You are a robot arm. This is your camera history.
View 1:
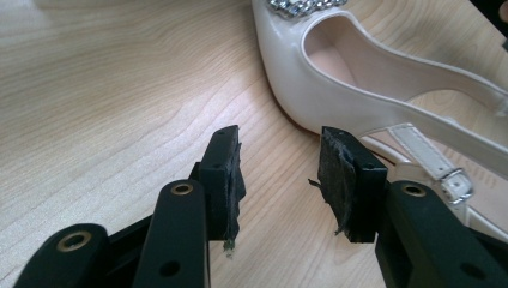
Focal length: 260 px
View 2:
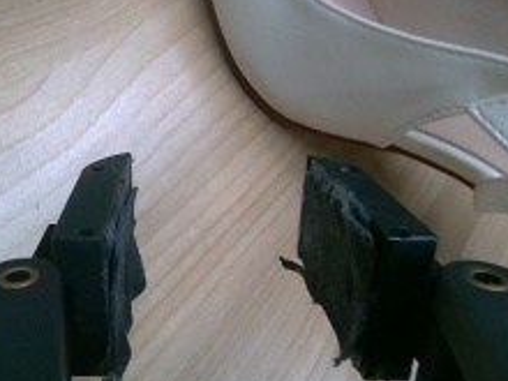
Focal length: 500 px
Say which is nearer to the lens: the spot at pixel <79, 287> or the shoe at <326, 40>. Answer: The spot at pixel <79, 287>.
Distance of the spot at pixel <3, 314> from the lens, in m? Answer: 0.060 meters.
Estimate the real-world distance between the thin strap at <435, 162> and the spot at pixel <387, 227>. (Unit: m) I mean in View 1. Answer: 0.055 meters.
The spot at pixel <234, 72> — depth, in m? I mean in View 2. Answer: 0.181 meters.
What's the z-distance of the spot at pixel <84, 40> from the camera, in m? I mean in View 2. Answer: 0.153 meters.
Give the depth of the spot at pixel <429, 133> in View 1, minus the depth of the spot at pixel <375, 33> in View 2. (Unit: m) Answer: -0.029 meters.
